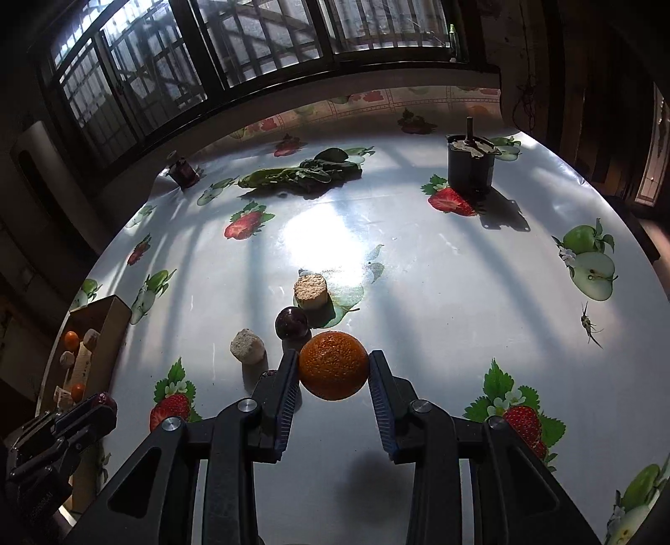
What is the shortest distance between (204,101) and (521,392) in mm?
1580

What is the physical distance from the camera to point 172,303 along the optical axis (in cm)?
25.9

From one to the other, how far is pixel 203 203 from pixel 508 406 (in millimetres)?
507

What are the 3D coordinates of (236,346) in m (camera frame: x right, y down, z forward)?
(-0.069, 0.042, 0.176)

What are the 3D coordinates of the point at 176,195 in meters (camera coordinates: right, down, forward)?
(-0.373, -0.227, 0.508)

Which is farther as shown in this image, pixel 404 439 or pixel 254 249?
pixel 254 249

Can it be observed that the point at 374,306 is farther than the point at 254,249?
No

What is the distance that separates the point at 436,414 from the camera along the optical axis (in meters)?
0.074

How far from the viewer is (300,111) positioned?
45.1cm

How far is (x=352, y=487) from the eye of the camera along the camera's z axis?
11.9 cm

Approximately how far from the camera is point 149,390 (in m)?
0.192

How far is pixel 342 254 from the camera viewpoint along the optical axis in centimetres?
23.8

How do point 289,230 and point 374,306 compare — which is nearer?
point 374,306

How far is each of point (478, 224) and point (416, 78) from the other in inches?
39.19

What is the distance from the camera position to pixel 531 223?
0.674 ft

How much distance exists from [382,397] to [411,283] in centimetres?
12.7

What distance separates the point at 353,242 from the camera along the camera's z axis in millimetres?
246

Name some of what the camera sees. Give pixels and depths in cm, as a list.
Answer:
- tangerine [333,365]: 10.6 cm
- dark plum [291,322]: 18.2 cm
- box [113,319]: 23.9 cm
